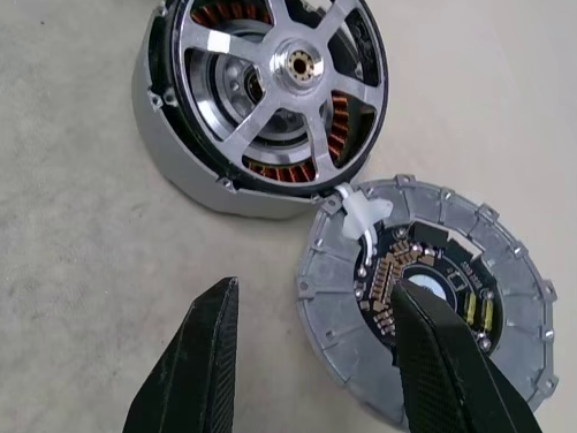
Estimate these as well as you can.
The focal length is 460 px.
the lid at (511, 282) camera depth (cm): 15.1
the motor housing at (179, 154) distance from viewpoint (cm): 14.0
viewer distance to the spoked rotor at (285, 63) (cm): 14.3
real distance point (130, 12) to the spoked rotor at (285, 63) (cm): 7.3
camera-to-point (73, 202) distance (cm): 14.2
